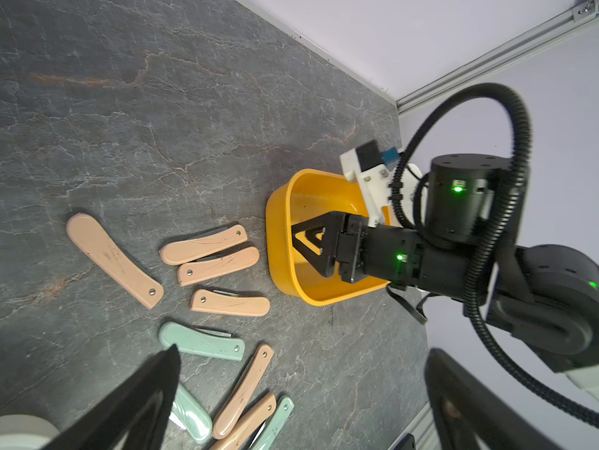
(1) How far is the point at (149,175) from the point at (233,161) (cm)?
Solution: Somewhere around 10.3 centimeters.
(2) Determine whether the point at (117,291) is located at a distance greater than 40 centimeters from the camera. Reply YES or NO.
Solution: NO.
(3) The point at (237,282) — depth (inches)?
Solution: The depth is 12.3 inches.
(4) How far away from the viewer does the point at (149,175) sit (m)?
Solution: It's about 0.260 meters away.
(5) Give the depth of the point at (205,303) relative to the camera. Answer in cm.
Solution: It's 27.4 centimeters away.
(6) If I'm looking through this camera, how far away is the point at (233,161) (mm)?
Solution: About 329 millimeters from the camera.
